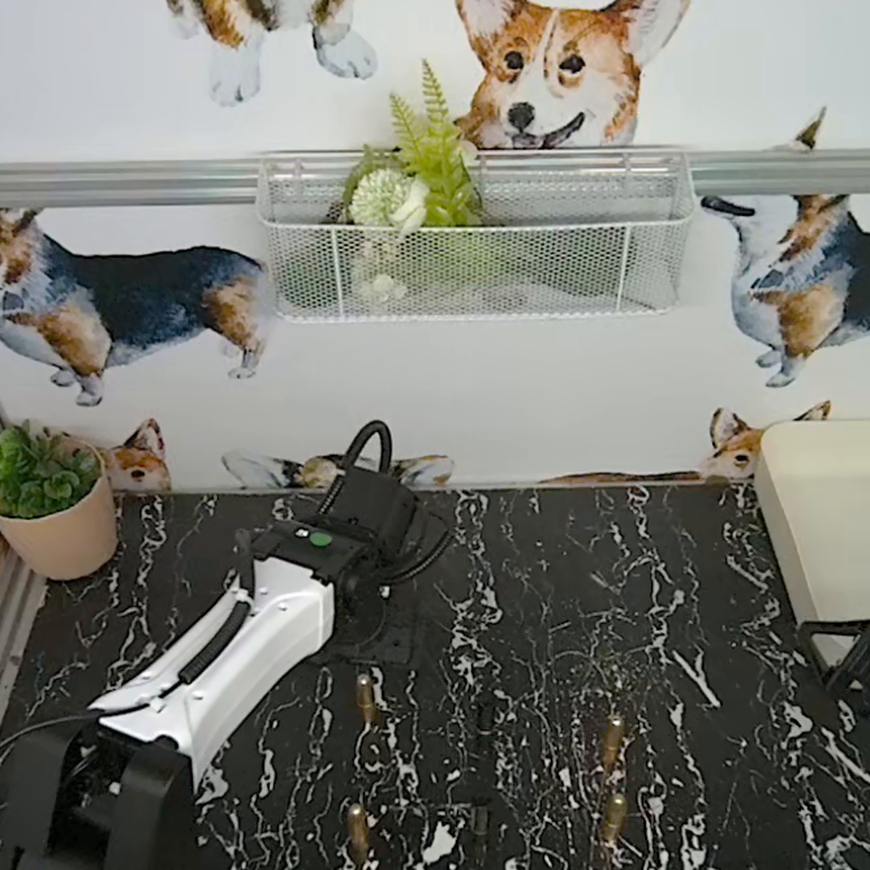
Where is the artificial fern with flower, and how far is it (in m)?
(426, 180), 0.831 m
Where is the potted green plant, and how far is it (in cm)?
(47, 490), 105.0 cm
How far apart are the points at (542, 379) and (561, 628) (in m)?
0.293
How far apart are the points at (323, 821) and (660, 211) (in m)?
0.691
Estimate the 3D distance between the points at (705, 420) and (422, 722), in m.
0.525
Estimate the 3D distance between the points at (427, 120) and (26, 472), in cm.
56.8
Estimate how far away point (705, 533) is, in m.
1.200
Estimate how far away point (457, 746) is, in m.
1.007
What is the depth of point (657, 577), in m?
1.156
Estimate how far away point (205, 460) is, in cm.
124.8
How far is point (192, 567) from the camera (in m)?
1.169
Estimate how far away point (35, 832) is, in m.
0.509
